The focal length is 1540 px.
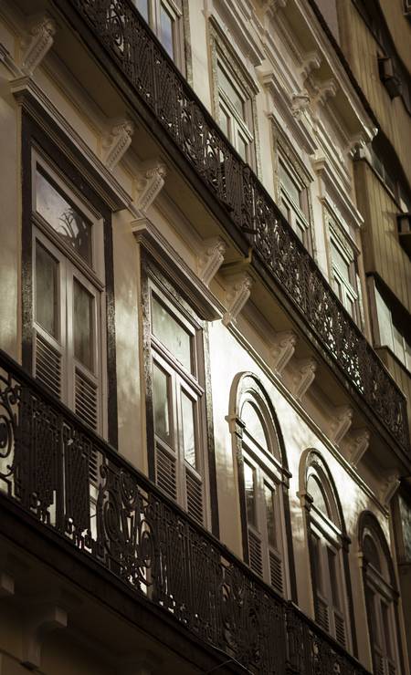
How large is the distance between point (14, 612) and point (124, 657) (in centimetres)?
146

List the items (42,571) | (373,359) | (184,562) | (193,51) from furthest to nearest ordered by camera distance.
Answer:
1. (373,359)
2. (193,51)
3. (184,562)
4. (42,571)

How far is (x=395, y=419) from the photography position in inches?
858

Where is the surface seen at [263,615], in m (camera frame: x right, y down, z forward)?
(0.53, 2.54, 14.02)

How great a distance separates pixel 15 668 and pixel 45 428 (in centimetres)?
165

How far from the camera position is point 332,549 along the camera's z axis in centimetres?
1883

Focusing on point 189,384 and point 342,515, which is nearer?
point 189,384

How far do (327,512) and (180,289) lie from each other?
16.2ft

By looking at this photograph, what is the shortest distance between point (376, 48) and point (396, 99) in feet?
4.23

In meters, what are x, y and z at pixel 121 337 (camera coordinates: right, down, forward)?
(-0.74, 0.00, 13.67)

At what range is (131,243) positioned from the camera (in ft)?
46.9

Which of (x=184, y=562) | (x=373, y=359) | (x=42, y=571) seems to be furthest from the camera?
(x=373, y=359)

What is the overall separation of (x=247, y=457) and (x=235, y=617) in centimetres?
326

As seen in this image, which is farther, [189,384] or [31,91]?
[189,384]

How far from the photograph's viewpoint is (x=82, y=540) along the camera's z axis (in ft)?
35.3

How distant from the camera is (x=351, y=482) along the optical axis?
20047 mm

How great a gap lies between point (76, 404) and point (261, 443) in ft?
15.6

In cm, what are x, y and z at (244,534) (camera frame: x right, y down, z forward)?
(39, 199, 1550)

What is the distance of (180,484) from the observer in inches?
560

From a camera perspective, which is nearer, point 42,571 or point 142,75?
point 42,571

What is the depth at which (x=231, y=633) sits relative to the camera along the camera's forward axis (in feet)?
43.1

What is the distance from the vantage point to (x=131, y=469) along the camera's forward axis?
1191cm

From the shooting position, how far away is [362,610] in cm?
1916
